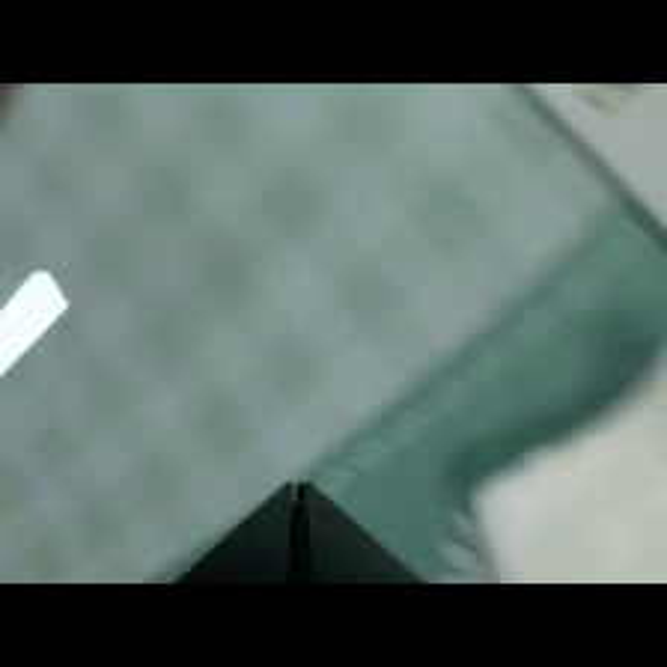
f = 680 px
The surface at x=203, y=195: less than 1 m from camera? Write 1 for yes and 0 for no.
1

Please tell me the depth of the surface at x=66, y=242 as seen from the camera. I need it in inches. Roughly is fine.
23 in

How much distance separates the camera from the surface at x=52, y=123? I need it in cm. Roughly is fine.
58 cm

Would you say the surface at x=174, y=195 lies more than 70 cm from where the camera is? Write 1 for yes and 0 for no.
0

